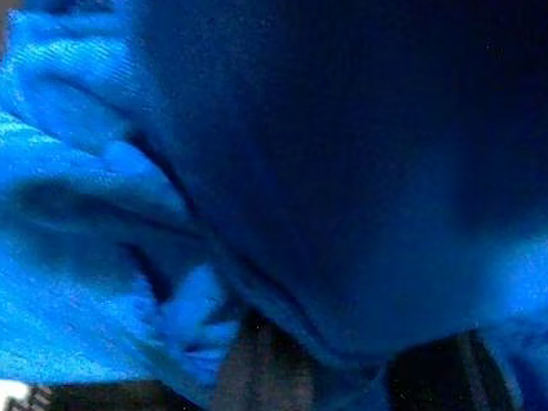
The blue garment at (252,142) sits 6.9 centimeters from the camera.
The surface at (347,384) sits 7.5 centimeters from the camera.
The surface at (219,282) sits 8.3 centimeters from the camera.
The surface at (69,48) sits 8.3 centimeters from the camera.
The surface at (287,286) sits 7.2 centimeters from the camera.
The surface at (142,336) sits 9.6 centimeters from the camera.
